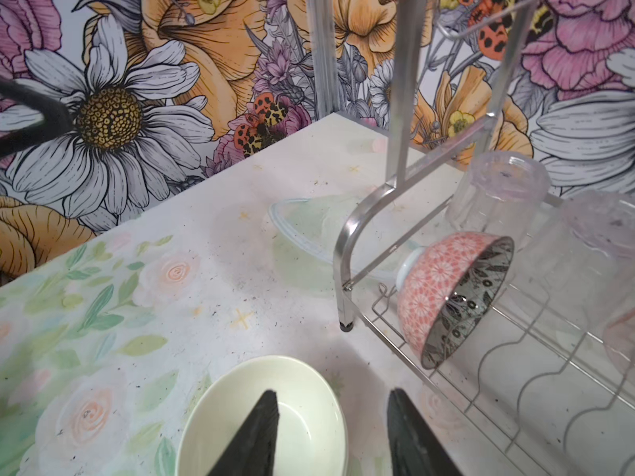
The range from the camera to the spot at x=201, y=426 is 191 mm.
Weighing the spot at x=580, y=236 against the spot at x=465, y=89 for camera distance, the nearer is the spot at x=580, y=236.
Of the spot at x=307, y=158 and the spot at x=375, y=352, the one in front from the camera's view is the spot at x=375, y=352.
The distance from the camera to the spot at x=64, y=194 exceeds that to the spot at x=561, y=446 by 276 mm.
